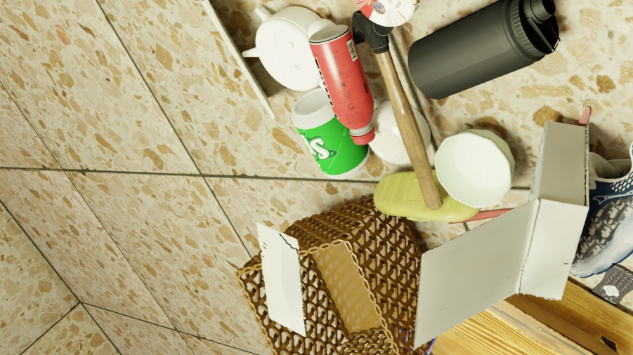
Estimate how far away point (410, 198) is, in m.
0.98
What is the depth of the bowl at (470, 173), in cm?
92.8
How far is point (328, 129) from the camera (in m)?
1.00
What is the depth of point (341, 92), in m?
0.90
